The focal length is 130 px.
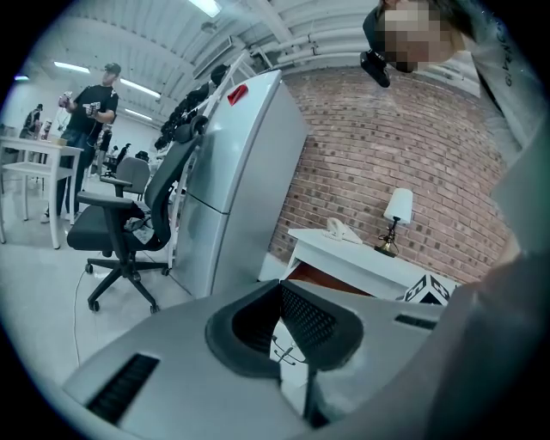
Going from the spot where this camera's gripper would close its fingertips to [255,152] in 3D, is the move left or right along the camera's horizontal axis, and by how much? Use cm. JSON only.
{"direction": "left", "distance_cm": 11.3}

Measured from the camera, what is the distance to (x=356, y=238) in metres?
0.633

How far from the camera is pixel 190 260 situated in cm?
72.2

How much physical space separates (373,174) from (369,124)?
17.16 inches

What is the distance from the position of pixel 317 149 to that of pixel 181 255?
1325 millimetres

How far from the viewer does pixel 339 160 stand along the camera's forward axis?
2.863 ft

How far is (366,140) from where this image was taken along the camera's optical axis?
0.764 m

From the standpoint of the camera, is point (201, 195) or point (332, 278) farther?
point (201, 195)

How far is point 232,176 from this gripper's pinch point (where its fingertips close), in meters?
0.544

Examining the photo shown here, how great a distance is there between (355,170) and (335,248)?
73.4 centimetres

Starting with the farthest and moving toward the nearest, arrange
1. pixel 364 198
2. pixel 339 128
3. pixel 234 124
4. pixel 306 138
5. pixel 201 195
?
pixel 306 138, pixel 339 128, pixel 364 198, pixel 201 195, pixel 234 124

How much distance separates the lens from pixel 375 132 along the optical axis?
72.6 centimetres

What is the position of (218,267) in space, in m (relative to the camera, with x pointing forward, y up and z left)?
(0.659, -0.276, 0.322)

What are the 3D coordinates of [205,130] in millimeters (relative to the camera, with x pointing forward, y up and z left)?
(760, 634, 510)

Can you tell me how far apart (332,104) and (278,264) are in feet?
4.963

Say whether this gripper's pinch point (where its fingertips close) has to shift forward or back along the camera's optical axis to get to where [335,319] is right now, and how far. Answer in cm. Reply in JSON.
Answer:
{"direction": "back", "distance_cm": 5.7}

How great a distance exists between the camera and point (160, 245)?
583 millimetres

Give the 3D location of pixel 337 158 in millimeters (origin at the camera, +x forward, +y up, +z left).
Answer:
(879, 451, -458)

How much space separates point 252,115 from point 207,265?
790mm

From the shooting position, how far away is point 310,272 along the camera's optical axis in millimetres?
500

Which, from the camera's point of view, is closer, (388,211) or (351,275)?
(351,275)

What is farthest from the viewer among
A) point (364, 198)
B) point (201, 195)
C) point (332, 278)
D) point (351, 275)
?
point (364, 198)

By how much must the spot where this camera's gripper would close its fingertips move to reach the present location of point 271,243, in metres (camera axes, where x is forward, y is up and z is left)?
(1.015, -0.172, 0.057)

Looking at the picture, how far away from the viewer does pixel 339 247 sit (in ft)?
1.271

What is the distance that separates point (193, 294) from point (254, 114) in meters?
1.118

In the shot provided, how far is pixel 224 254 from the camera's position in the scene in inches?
26.24
